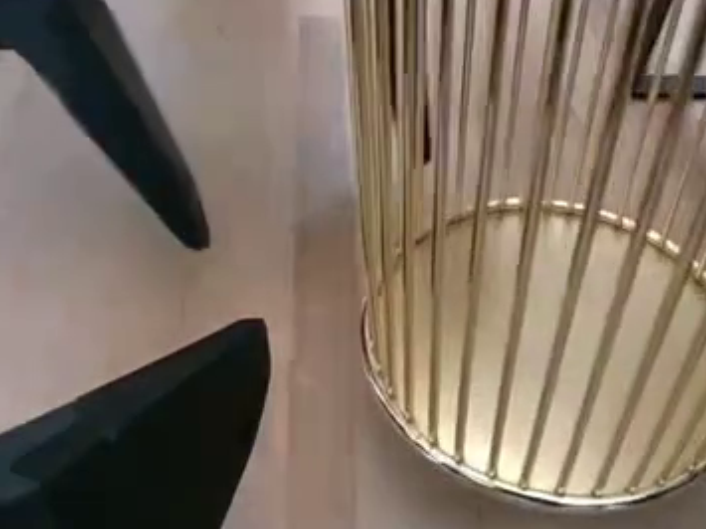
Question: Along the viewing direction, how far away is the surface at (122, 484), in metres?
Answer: 0.073 m

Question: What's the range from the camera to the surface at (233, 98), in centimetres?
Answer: 20.9 cm

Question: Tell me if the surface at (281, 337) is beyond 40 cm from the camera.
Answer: nope

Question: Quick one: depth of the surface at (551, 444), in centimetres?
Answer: 11.5 cm

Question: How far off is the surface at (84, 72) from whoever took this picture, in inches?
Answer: 5.4 in

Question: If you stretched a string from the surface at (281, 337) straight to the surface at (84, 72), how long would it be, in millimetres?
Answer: 69 mm

